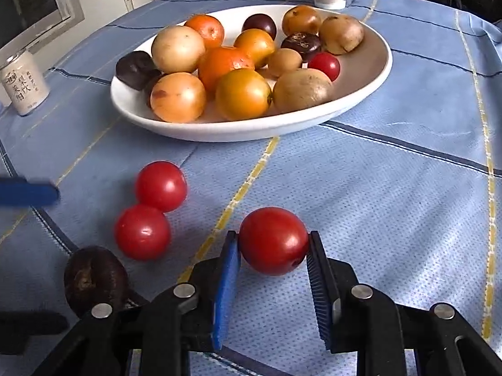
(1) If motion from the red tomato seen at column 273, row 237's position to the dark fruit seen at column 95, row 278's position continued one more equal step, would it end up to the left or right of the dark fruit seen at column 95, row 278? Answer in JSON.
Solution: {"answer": "left"}
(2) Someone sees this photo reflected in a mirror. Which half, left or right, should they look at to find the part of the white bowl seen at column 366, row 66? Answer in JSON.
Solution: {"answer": "left"}
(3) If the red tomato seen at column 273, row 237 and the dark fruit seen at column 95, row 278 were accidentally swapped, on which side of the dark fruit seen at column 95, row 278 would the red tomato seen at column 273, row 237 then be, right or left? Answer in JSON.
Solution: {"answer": "left"}
